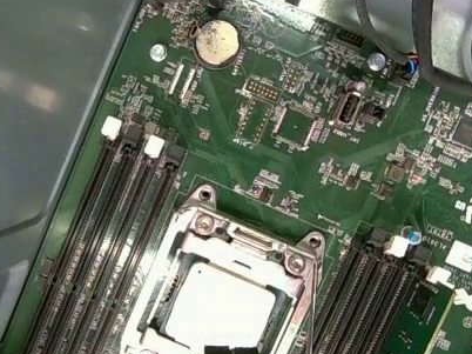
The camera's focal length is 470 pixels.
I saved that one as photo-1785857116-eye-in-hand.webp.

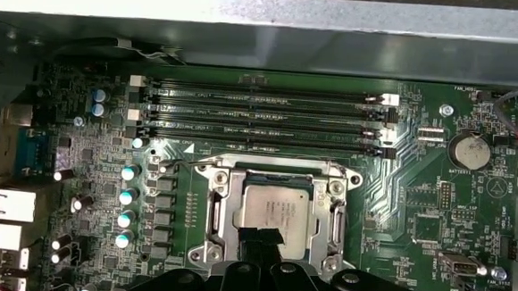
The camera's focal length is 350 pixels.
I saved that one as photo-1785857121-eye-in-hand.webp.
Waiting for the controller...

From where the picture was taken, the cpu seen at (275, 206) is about 20.9 centimeters away.
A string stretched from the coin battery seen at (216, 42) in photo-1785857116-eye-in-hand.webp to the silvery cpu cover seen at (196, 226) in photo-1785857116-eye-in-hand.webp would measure 8.4 centimeters.
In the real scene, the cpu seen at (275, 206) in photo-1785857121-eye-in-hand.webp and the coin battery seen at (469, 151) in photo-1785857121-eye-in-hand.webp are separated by 11.9 centimeters, point to point.
